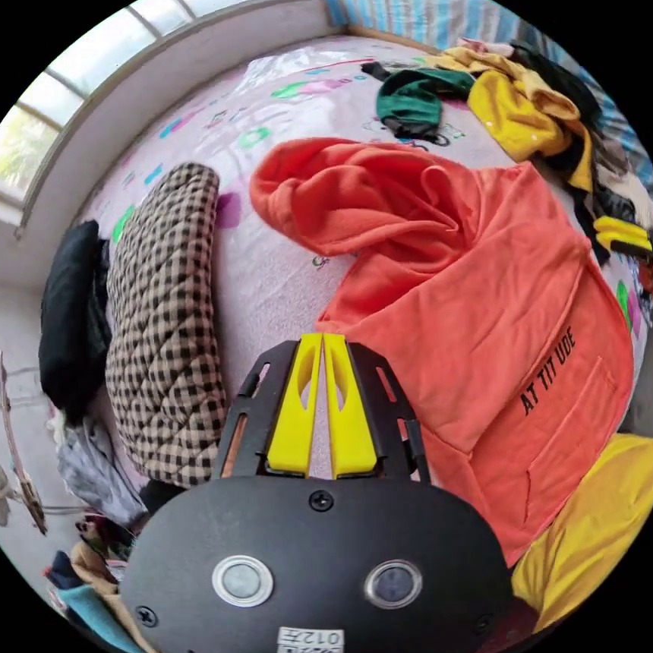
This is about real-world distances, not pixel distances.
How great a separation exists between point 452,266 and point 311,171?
23.9cm

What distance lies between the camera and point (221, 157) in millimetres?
386

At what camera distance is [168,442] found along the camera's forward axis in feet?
0.70

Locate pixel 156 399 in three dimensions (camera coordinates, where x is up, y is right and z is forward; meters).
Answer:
(-0.098, -0.233, 0.224)

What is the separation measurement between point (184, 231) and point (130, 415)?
29.1cm

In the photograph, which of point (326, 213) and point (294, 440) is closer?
point (294, 440)

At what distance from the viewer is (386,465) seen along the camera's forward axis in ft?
0.19

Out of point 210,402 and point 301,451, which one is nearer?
point 301,451

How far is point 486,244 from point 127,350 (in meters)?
0.54

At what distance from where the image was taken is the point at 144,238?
25.3 cm

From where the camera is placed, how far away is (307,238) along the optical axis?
0.765ft

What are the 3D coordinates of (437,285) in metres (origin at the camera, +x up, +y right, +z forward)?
(0.051, 0.133, 0.235)

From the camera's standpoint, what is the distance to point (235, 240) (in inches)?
12.90

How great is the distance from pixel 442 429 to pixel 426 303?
0.489 ft

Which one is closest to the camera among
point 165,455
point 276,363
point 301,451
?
point 301,451

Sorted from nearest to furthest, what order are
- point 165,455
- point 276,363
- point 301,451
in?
point 301,451 < point 276,363 < point 165,455

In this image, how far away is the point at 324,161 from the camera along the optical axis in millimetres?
268

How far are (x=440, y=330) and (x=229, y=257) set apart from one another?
0.33 m

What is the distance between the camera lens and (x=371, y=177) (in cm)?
23.9

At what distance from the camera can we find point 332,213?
247 mm

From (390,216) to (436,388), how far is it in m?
0.21

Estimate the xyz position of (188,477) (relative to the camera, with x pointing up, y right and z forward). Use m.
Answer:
(-0.190, -0.174, 0.192)

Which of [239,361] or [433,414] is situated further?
[239,361]
